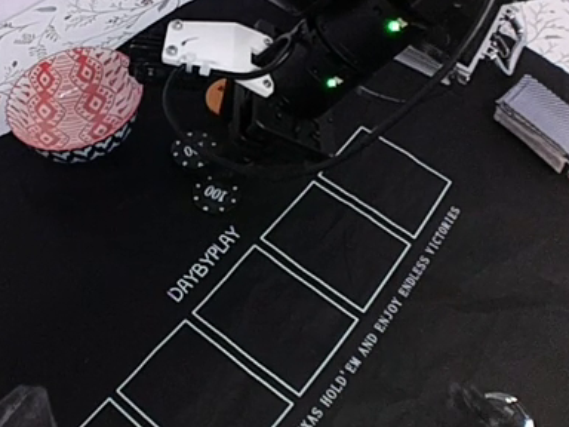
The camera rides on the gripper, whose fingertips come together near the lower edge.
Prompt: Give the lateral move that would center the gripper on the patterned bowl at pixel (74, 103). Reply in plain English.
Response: From here, 15.5 cm to the left.

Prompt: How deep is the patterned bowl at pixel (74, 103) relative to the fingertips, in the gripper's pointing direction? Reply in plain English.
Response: Around 35.9 cm forward.

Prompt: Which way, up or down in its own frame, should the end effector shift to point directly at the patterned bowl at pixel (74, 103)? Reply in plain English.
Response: It's down in the gripper's frame.

